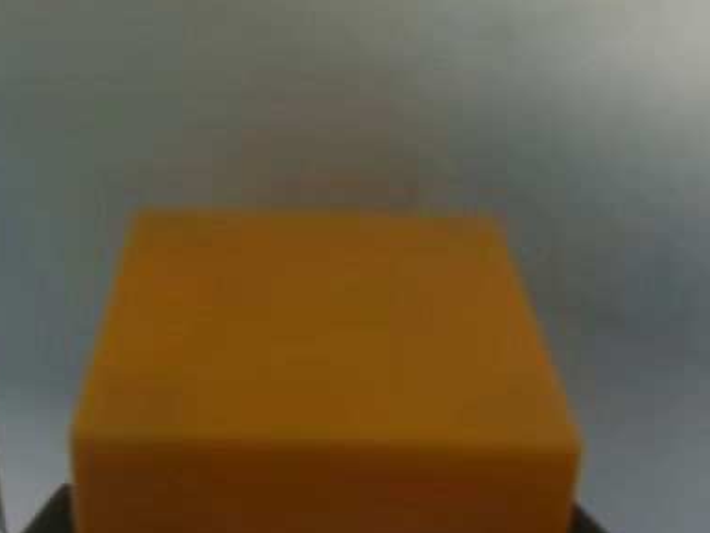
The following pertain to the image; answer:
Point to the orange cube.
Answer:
(329, 432)

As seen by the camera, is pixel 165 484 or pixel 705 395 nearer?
pixel 165 484

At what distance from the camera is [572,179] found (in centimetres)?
14.8

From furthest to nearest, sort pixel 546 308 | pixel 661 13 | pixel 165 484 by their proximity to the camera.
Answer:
pixel 546 308 → pixel 661 13 → pixel 165 484

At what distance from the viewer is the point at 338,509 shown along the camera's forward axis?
3.69 inches

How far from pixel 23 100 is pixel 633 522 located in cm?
11.0

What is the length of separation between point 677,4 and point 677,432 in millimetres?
64

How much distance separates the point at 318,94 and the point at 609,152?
38mm

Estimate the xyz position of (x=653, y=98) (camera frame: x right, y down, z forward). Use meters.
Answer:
(0.037, -0.021, 0.142)

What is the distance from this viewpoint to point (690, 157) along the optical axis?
146 millimetres

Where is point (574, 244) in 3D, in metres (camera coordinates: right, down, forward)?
(0.029, -0.003, 0.153)

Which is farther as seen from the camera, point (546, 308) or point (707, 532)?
point (707, 532)

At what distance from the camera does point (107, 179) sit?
5.93 inches

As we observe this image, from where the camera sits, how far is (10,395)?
0.169 metres

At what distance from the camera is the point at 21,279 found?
159mm

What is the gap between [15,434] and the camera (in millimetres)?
172

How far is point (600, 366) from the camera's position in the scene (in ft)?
0.532

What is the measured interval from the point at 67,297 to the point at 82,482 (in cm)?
7.3
